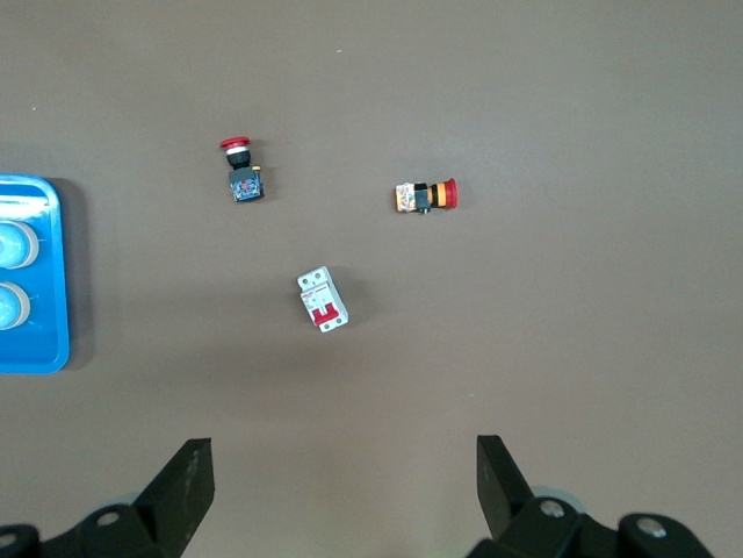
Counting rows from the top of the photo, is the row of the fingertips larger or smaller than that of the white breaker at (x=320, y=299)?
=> The row number is larger for the fingertips.
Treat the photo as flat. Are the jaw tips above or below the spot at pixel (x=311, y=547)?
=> The jaw tips appear above the spot at pixel (x=311, y=547) in the photo.
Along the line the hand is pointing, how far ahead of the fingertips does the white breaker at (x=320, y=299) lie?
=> Looks like 38.8 cm.
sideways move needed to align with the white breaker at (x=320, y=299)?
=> 5.0 cm left or so.
